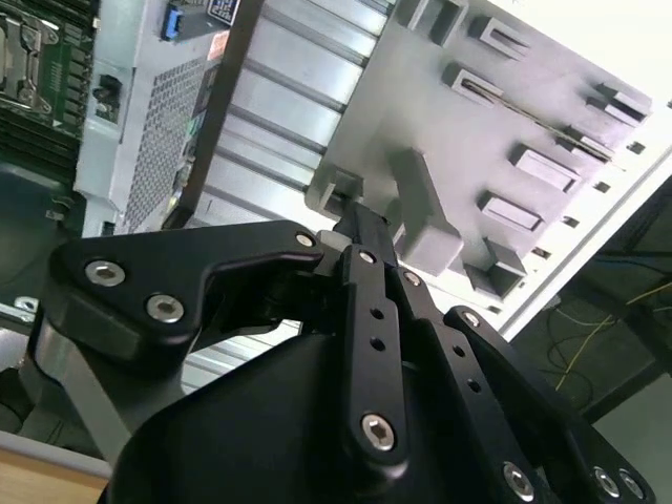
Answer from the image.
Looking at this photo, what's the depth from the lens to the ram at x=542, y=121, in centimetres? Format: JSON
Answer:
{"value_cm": 33.2}
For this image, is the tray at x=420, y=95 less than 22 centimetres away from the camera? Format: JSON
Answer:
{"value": false}
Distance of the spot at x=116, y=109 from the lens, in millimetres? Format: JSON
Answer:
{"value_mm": 180}
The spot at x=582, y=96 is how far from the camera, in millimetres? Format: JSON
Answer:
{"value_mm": 322}
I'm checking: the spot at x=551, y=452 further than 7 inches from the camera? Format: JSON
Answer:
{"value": false}
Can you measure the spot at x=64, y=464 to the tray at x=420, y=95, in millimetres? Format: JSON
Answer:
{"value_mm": 1090}
